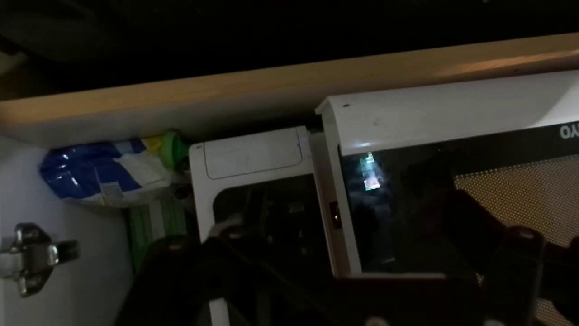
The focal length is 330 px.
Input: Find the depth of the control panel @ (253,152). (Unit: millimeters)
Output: 257 millimeters, roughly.
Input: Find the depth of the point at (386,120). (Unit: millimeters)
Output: 243 millimeters, roughly.
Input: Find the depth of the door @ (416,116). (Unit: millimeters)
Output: 248 millimeters, roughly.
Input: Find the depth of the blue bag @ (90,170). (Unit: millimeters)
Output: 273 millimeters, roughly.
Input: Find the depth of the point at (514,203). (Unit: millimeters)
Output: 253 millimeters, roughly.
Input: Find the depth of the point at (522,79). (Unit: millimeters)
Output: 271 millimeters, roughly.
